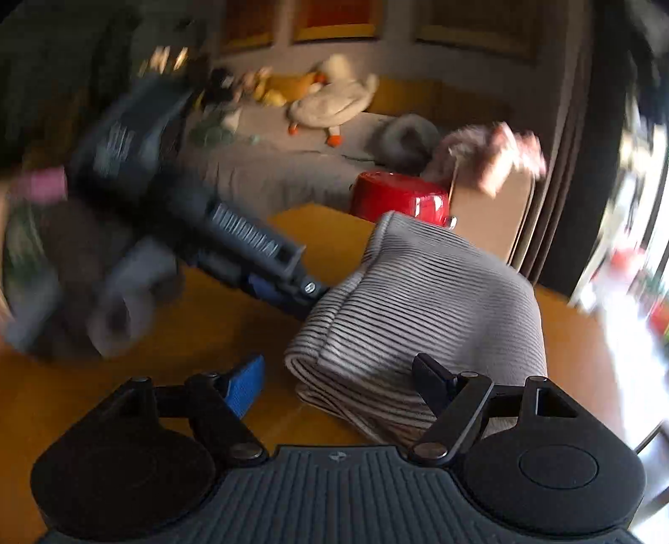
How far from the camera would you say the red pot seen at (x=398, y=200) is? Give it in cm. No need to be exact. approximately 68 centimetres
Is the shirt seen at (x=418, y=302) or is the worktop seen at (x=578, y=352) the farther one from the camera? the worktop
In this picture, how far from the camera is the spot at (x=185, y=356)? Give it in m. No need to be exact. approximately 0.21 metres
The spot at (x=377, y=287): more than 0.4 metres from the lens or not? no
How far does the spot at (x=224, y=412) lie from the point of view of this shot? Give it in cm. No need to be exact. approximately 7 centimetres
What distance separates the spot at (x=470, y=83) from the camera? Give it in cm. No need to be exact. approximately 135 centimetres
